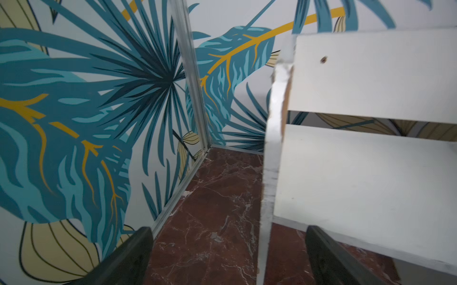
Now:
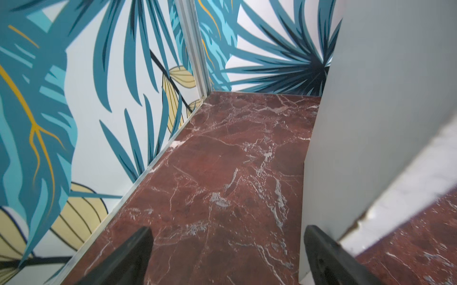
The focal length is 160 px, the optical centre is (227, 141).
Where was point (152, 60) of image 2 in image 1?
[173, 135]
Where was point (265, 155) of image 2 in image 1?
[246, 206]
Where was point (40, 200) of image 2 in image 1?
[109, 237]
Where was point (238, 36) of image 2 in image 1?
[231, 115]
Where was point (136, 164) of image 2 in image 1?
[157, 207]
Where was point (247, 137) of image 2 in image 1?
[235, 191]
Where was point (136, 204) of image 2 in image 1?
[163, 239]
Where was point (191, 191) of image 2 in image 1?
[198, 231]
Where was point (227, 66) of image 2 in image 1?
[223, 130]
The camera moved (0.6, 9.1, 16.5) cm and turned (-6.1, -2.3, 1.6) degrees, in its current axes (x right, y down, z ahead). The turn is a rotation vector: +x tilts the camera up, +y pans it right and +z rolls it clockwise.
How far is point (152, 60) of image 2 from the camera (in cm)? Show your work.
Same point in image 1: (173, 135)
Lens distortion: small, but non-square pixels can throw off triangulation
Estimated depth ≈ 33.1 cm
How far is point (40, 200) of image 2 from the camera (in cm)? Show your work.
Same point in image 1: (109, 237)
Lens distortion: small, but non-square pixels can throw off triangulation
Estimated depth ≈ 20.2 cm
